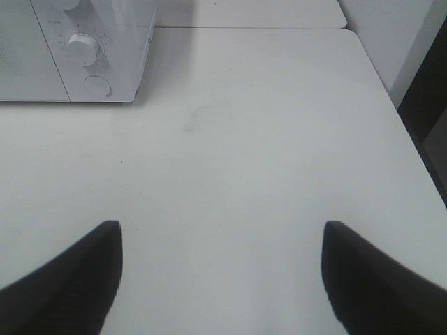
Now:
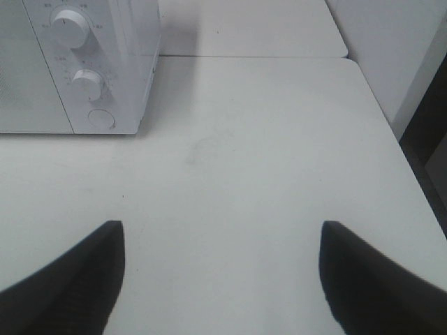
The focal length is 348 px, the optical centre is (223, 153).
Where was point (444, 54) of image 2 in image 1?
[443, 18]
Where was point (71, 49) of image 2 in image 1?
[65, 12]
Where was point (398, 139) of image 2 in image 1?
[397, 108]
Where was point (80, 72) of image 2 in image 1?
[75, 36]
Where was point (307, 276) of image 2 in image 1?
[304, 236]
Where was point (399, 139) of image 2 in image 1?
[397, 107]
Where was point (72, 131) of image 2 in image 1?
[69, 99]
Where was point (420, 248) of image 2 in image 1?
[415, 209]
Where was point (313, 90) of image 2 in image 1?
[311, 59]
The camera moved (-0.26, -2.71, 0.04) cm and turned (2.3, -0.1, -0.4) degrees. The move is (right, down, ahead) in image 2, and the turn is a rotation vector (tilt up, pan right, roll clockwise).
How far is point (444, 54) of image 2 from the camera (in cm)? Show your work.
In image 1: (443, 18)
Lens distortion: small
Without the rotation = (443, 18) rotated by (-2.3, 0.1, 0.4) degrees = (442, 35)
Disparity in y = 35 - 54 = -19 px
Pixels from centre = 35 - 153 = -118 px
Depth = (focal length * move down - pixels from centre * move ahead) / disparity = (348 * (-2.71) - (-118) * 0.04) / (-19) = (-943.08 - (-4.72)) / (-19) = -938.36 / (-19) = 49.4 cm
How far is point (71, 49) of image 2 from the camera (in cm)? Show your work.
In image 1: (65, 12)
Lens distortion: small
Without the rotation = (65, 12) rotated by (-2.3, 0.1, 0.4) degrees = (69, 27)
Disparity in y = 27 - 49 = -22 px
Pixels from centre = 27 - 153 = -126 px
Depth = (focal length * move down - pixels from centre * move ahead) / disparity = (348 * (-2.71) - (-126) * 0.04) / (-22) = (-943.08 - (-5.04)) / (-22) = -938.04 / (-22) = 42.6 cm
